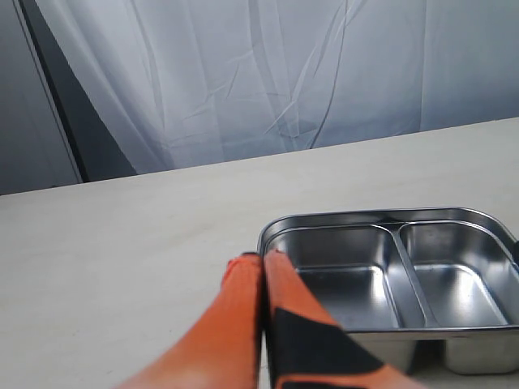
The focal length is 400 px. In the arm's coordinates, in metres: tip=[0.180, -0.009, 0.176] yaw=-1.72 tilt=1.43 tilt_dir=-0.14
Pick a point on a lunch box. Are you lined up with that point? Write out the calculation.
Lunch box: pixel (454, 215)
Where the gripper would land if lowered straight down: below the image
Offset right in the image ≈ 0.181 m
Offset up in the image ≈ 0.238 m
Image right, in the arm's axes = (cos(yaw), sin(yaw)) = (cos(-1.72), sin(-1.72)) = (-0.149, -0.989)
Image up, in the arm's axes = (-sin(yaw), cos(yaw)) = (0.989, -0.149)
Move = offset right * image right + offset up * image up = 0.181 * (-0.149, -0.989) + 0.238 * (0.989, -0.149) = (0.208, -0.214) m
New position = tip + move = (0.180, -0.009) + (0.208, -0.214) = (0.388, -0.223) m
Length of the move = sqrt(0.208^2 + (-0.214)^2) = 0.298 m
Lined up (within 0.02 m)? 0.298 >= 0.02, so no
